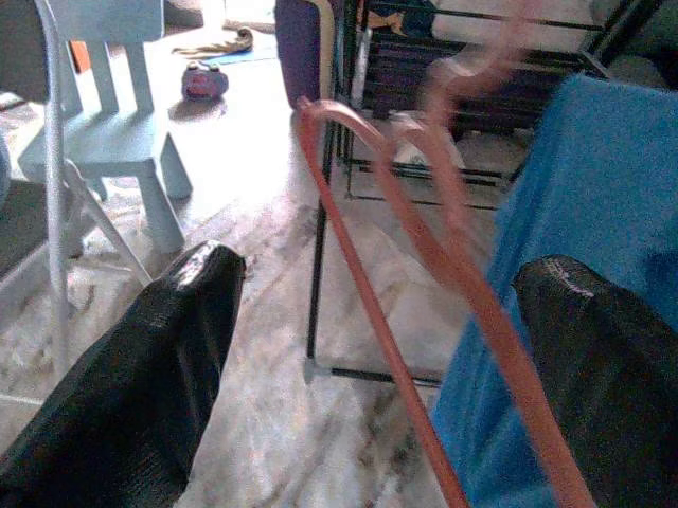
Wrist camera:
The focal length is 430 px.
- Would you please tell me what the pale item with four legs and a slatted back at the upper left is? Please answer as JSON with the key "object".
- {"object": "small chair"}
- Checking: how far is the small blue chair at x=118, y=95 from point x=177, y=349? Report lengths in mm. Roughly is fine. Answer in a sentence.
- The direct distance between the small blue chair at x=118, y=95 and point x=177, y=349 works out to 1204 mm.
- the depth at point x=356, y=357? Report lengths in mm. Roughly is fine. Answer in a sentence.
- Looking through the camera, point x=356, y=357 is about 923 mm away.
- Which is further off, point x=177, y=349 or point x=145, y=67? Answer in a sentence.
- Of the pair point x=177, y=349 and point x=145, y=67, the one farther out is point x=145, y=67.
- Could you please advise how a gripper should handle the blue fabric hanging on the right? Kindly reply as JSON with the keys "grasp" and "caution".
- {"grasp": "Pinch a fold or edge of the fabric between the fingers and lift it gently.", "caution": "Avoid pulling hard, as the fabric could snag or drag the rack with it."}
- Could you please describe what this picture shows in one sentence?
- Two black gripper fingers reach into a room with a marbled floor, where a blurry reddish-pink hanger-like object is in front of a dark metal rack, with blue fabric on the right and a small pale blue chair at the upper left.
- What's the depth of the small blue chair at x=118, y=95 in this frame? Report lengths in mm. Roughly is fine. Answer in a sentence.
- The small blue chair at x=118, y=95 sits 1066 mm from the camera.
